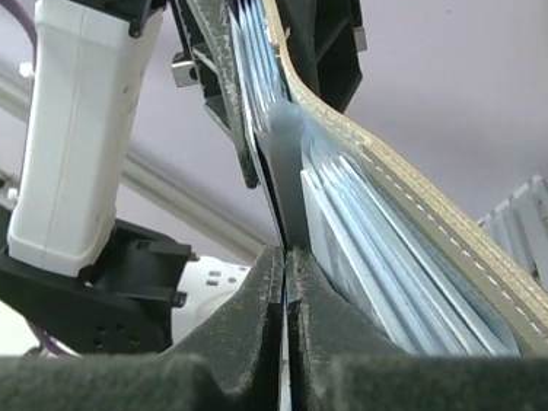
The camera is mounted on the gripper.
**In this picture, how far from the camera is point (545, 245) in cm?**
59.4cm

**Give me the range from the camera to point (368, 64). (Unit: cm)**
61.4cm

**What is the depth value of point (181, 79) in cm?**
23.4cm

